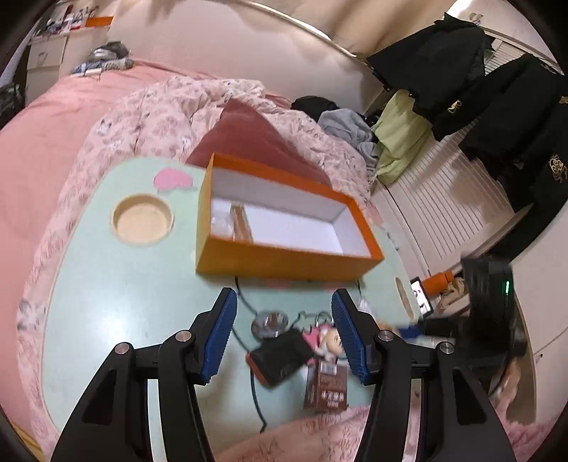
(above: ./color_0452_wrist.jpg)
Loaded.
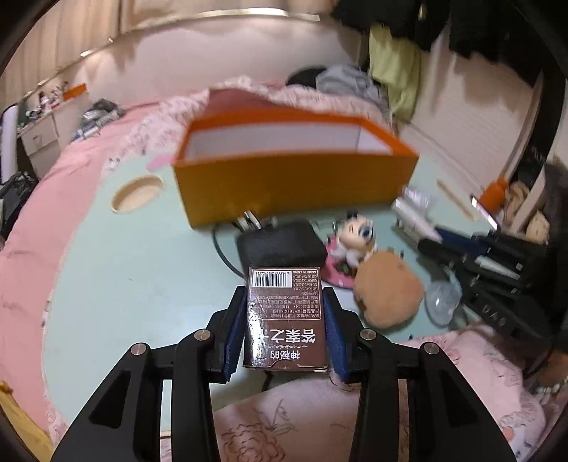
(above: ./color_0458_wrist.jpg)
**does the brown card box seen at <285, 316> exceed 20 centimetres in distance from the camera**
no

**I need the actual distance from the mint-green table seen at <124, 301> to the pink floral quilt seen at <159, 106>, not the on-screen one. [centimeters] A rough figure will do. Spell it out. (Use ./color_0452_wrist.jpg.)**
sixty centimetres

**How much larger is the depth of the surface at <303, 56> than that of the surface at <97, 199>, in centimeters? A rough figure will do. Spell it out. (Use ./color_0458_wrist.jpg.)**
seventy-eight centimetres

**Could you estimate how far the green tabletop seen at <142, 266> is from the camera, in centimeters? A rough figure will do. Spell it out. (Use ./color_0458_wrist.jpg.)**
sixteen centimetres

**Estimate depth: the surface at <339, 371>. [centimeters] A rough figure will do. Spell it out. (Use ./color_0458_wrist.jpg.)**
seven centimetres

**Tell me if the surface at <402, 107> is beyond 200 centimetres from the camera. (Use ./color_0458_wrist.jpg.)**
no

